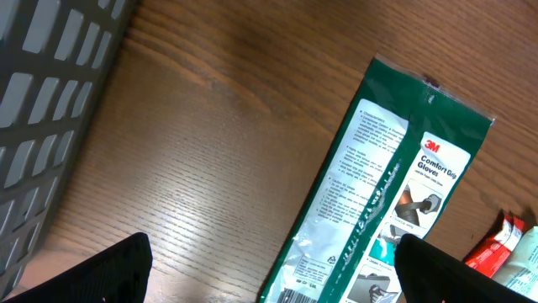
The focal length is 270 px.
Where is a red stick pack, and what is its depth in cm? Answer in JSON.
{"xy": [497, 244], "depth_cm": 28.3}
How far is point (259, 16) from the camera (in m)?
0.24
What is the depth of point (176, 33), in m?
0.23
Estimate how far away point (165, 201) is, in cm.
25.0
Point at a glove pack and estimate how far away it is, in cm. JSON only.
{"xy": [387, 194], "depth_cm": 25.7}
